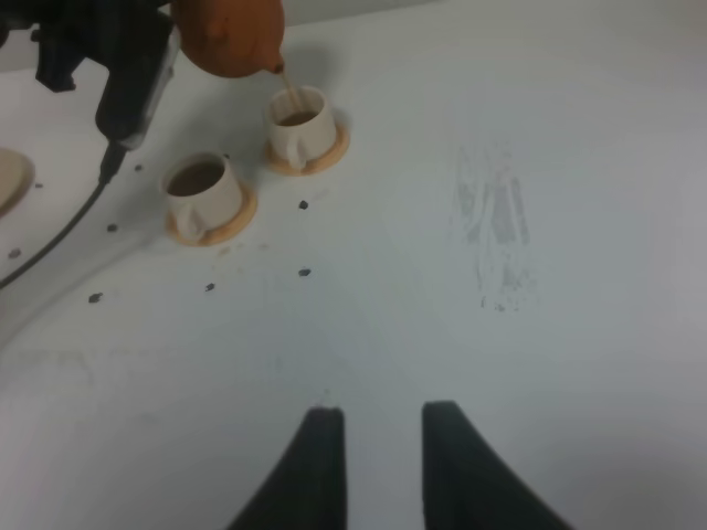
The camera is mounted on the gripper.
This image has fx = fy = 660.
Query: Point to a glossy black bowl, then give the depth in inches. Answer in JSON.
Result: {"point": null, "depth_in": null}
